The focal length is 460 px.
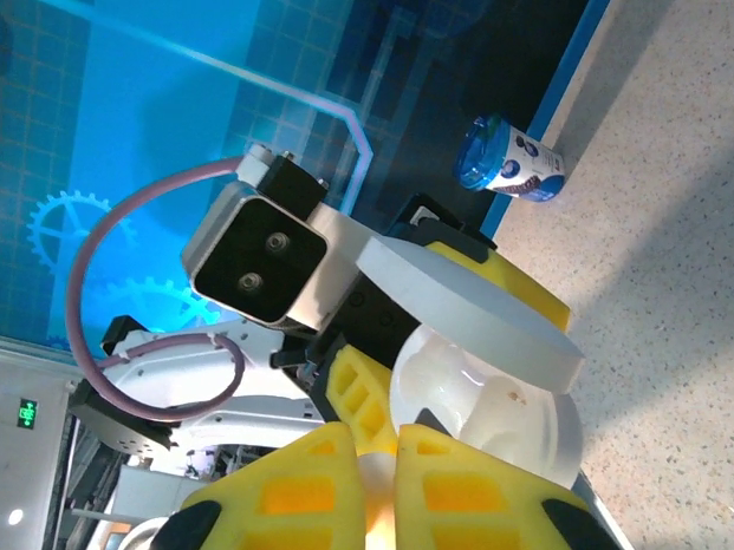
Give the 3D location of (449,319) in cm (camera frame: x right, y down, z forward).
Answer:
(1.6, 0.9, 9.0)

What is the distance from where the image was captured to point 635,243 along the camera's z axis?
412 mm

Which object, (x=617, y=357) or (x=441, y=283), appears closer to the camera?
(x=441, y=283)

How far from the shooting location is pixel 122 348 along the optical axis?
1.327 ft

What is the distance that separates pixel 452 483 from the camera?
0.070 meters

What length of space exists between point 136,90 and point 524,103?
0.549 meters

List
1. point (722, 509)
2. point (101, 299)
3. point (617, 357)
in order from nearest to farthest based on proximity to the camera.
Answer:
point (722, 509)
point (617, 357)
point (101, 299)

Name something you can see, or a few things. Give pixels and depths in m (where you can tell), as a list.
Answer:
- earbud [383, 475]
- case [495, 418]: 0.104 m

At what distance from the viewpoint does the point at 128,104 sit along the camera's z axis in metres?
0.635

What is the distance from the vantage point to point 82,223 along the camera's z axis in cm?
69.4

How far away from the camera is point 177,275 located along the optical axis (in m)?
0.732

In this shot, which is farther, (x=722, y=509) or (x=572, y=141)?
(x=572, y=141)

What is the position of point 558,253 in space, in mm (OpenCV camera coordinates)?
(215, -25, 517)

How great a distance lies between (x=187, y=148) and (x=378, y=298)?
1.876 feet

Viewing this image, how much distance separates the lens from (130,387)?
38.2 cm

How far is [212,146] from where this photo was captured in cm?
66.6

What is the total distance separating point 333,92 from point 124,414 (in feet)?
1.589

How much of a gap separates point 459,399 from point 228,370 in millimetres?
278
